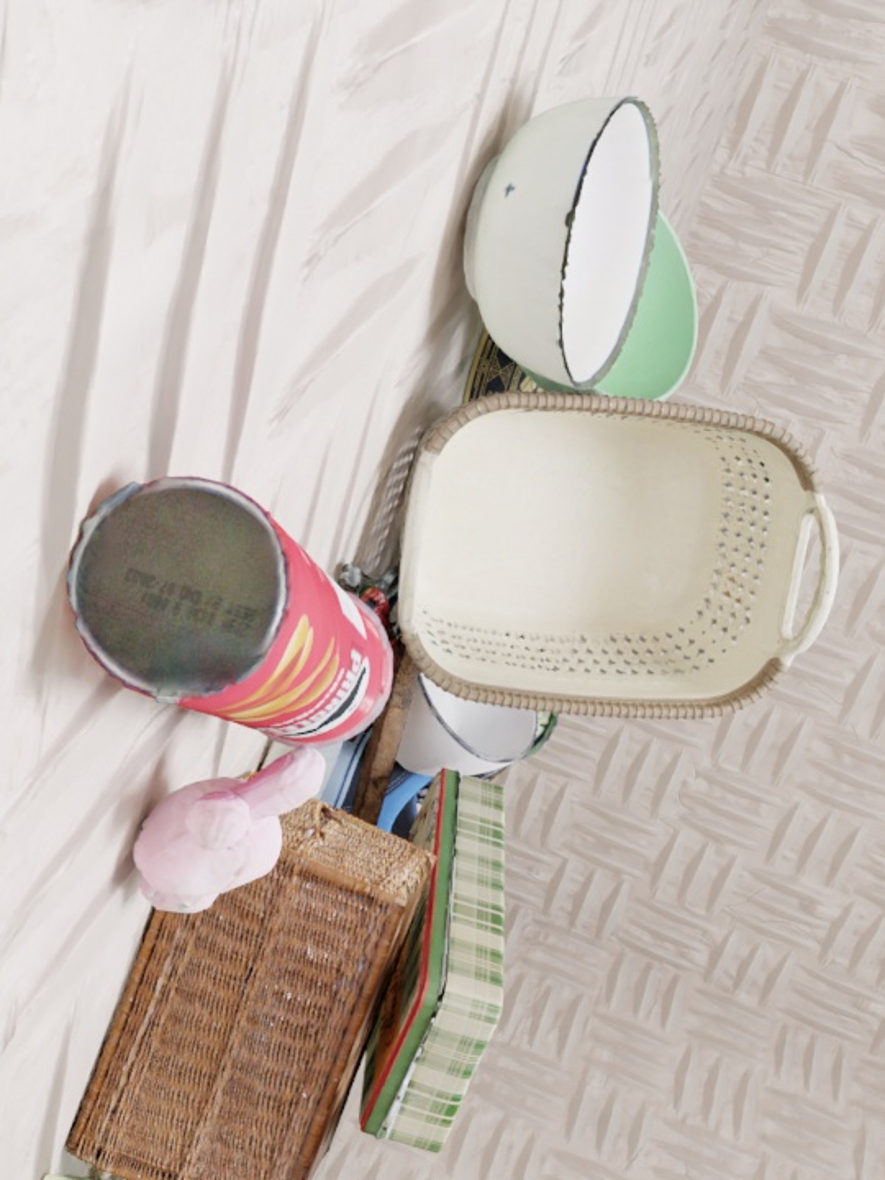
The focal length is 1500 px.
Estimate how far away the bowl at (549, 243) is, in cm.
81.1
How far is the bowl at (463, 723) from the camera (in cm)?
99.3
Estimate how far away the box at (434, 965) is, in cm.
84.2
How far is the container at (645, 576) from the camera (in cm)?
89.0
